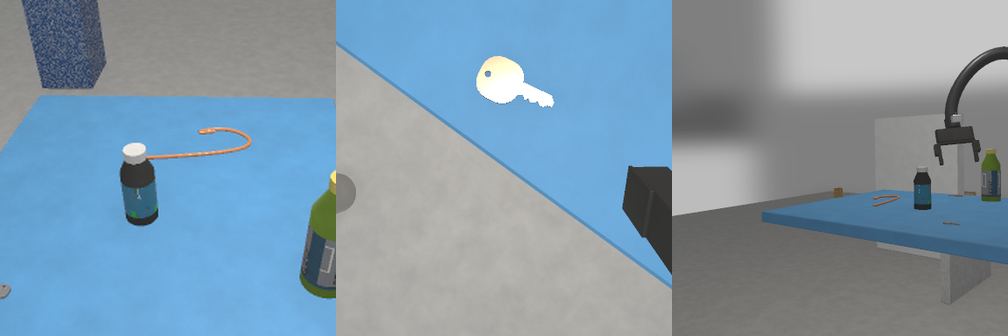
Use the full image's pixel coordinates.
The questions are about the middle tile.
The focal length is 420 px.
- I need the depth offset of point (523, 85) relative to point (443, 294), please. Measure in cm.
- about -71.0 cm
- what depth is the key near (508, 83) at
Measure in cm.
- about 24.0 cm
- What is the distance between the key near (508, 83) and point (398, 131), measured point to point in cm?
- about 74.0 cm
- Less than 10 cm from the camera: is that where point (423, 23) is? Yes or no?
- no
